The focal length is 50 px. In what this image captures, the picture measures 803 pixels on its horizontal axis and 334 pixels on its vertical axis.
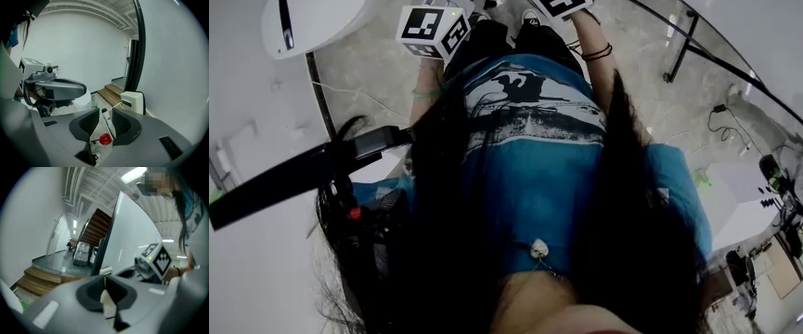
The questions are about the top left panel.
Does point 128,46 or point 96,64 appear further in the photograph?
point 128,46

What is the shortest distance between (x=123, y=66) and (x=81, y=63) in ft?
5.996

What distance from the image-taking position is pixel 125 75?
95.83 inches

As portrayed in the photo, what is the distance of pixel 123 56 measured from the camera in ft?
6.365

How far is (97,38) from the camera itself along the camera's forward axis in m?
1.097

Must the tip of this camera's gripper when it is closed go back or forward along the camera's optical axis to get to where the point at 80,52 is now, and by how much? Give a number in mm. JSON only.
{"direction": "forward", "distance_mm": 909}

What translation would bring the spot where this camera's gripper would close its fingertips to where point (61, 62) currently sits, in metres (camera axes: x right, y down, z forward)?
(-0.975, -0.522, 0.741)

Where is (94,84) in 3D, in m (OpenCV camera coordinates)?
(-0.325, 0.037, 1.601)

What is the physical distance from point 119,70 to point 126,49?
1.080 m

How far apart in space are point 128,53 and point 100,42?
61.42 inches

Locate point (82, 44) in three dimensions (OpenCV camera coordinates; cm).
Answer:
(-55.0, -96.6, 96.7)

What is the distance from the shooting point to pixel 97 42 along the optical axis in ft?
3.765

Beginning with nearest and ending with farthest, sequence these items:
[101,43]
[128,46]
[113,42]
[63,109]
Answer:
[63,109]
[101,43]
[113,42]
[128,46]

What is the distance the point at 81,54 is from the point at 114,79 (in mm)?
1526

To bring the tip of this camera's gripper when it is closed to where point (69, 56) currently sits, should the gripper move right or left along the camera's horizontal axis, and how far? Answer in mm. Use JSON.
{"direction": "left", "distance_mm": 817}

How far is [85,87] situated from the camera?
0.103 meters

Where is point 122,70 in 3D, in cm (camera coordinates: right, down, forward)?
(82.7, -60.9, 220.5)

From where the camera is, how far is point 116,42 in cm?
149.9

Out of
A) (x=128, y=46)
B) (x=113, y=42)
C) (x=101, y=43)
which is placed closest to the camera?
(x=101, y=43)

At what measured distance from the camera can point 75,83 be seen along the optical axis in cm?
11.0

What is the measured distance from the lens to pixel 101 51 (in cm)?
133.7

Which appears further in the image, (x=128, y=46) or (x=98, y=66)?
(x=128, y=46)

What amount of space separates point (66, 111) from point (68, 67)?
3.626ft

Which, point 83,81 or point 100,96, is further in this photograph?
point 100,96

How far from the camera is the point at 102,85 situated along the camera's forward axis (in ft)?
5.935

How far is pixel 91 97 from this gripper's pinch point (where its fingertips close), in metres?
1.518

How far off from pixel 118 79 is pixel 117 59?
35.07 inches
